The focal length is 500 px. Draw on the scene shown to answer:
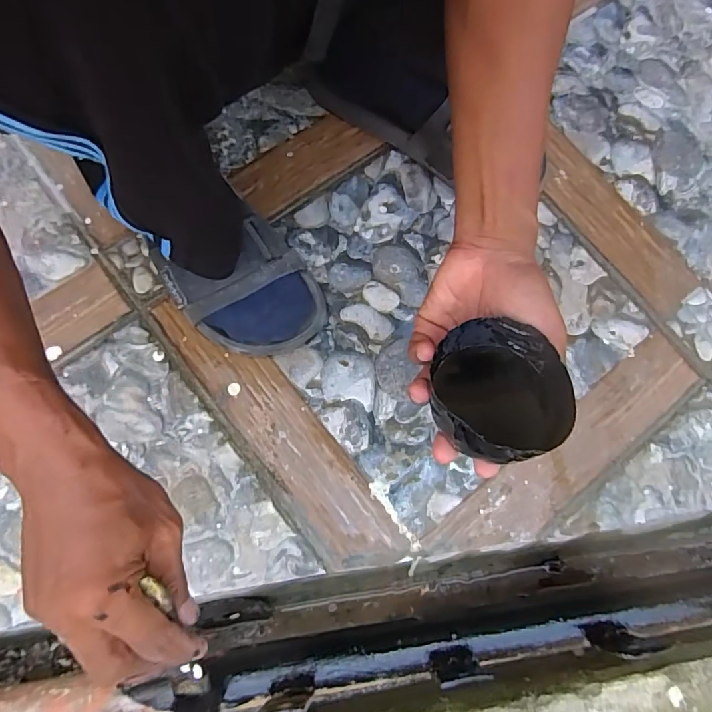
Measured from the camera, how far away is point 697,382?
47.1 cm

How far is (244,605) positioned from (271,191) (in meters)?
0.41

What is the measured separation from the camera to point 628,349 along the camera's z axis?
1.580 feet

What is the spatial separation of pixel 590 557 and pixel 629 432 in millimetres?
154

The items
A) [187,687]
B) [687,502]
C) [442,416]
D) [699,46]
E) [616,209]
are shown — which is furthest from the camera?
[699,46]

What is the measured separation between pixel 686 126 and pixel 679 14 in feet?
0.55

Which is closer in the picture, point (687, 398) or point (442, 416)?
point (442, 416)

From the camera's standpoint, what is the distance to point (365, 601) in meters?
0.51

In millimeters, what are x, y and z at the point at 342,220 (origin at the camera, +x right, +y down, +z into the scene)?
(-12, -141, 515)

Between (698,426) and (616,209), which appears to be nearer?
(698,426)

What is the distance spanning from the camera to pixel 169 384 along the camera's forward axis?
0.48 m

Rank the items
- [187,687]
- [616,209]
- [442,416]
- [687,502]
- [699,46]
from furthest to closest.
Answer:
[699,46] → [616,209] → [687,502] → [187,687] → [442,416]

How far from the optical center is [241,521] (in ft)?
1.47

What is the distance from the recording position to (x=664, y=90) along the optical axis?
550 millimetres

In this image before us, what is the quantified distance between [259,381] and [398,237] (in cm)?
20.2

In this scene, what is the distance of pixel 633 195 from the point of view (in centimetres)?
52.0

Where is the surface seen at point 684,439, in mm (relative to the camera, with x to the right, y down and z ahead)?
(323, 82, 462)

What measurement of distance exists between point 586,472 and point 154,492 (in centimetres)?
36.9

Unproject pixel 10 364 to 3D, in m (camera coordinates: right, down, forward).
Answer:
(-0.186, 0.004, 0.288)

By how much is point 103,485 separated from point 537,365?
26.7 cm

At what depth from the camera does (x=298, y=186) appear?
0.53 m

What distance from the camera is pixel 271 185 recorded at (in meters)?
0.53

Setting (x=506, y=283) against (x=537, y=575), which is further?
(x=537, y=575)
